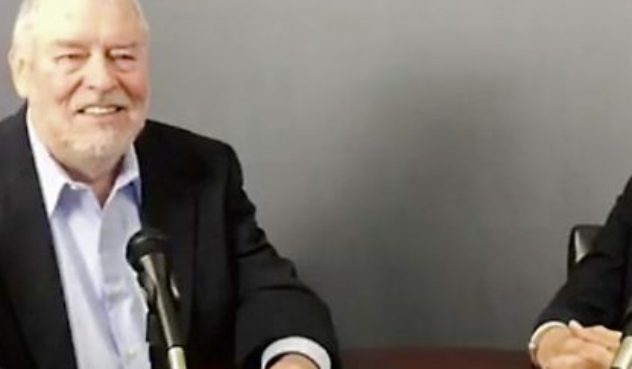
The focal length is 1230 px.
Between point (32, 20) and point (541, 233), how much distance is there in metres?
1.21

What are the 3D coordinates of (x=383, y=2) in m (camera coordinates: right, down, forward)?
(0.14, -0.38, 2.54)

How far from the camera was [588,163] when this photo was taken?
259 cm

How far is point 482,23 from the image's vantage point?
2535 mm

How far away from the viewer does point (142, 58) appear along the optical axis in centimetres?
200

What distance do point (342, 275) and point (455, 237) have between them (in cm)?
26

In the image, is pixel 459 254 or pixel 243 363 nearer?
pixel 243 363

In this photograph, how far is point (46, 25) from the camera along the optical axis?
1.94m

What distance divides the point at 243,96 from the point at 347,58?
9.2 inches

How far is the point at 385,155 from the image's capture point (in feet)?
8.63

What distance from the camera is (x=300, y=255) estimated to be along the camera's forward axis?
8.90ft

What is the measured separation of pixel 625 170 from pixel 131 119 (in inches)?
44.6

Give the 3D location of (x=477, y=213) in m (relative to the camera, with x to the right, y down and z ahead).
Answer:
(0.35, 0.06, 2.64)

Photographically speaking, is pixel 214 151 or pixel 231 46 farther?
pixel 231 46

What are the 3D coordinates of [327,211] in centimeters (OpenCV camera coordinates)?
(2, 6, 267)

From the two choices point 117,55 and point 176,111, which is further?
point 176,111

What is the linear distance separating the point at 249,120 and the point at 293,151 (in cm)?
11

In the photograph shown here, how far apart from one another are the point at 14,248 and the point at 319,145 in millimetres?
902

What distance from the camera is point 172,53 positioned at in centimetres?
260

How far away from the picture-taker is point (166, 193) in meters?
2.07

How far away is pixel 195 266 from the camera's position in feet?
6.70
